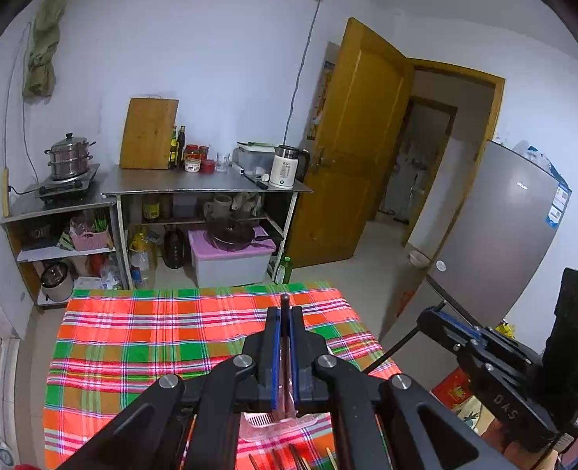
(1) In this image, which is closer: the point at x=153, y=296 or the point at x=273, y=362?
Solution: The point at x=273, y=362.
(2) Judging from the image, how far is the point at x=128, y=314 from the point at x=153, y=296?
Solution: 3.4 inches.
(3) The point at x=414, y=259 is how far from the camera?
Solution: 101.1 inches.
(4) how far away is the point at x=285, y=228 from the camera in this shot
Solution: 63.4 inches.
(5) How far back from the lens is the point at x=116, y=258?
Solution: 44.9 inches.
(6) I'm trying to tell which is farther from the camera, the point at x=128, y=314 or the point at x=192, y=117.
Solution: The point at x=192, y=117.
(7) Not the pixel distance, the real one: how far is the point at x=192, y=117 from the point at x=116, y=258?
Solution: 38.7 inches.
